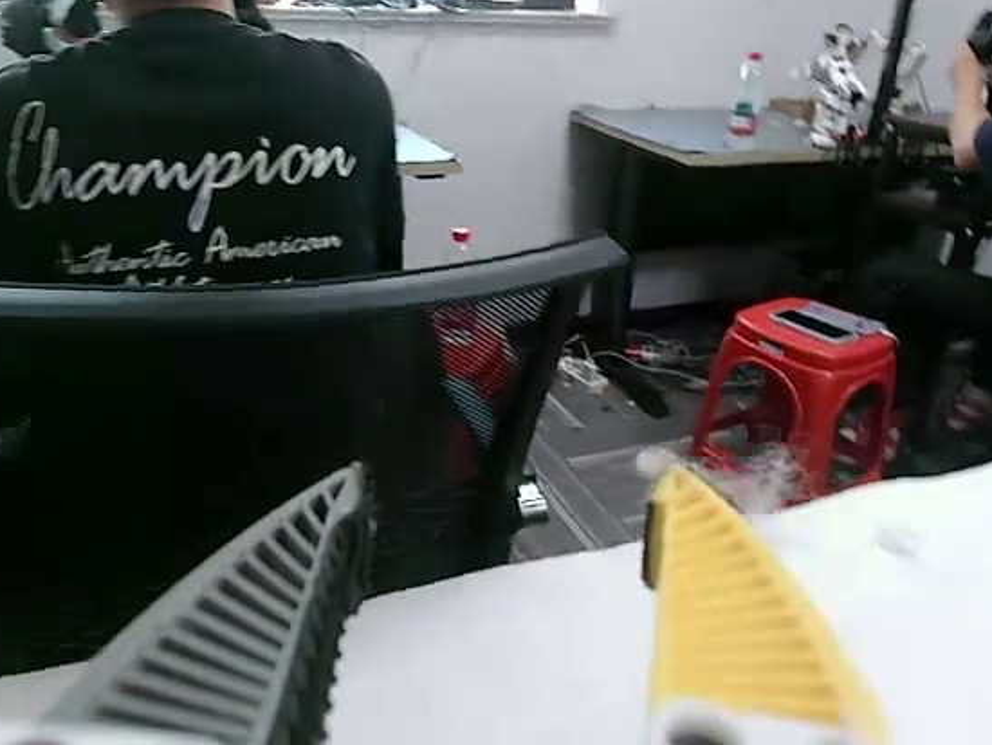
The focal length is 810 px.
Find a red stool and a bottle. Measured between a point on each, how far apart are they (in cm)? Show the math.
Red stool: at (825, 358), depth ~ 150.7 cm
Bottle: at (749, 103), depth ~ 185.3 cm
Gap in the image plane ~ 55.8 cm
Depth gap = 185.3 - 150.7 = 34.6 cm
Distance = sqrt(gap in the image plane**2 + depth gap**2) = sqrt(55.8**2 + 34.6**2) = 65.7 cm
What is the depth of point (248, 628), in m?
0.089
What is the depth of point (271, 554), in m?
0.100
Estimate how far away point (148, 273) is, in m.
0.718
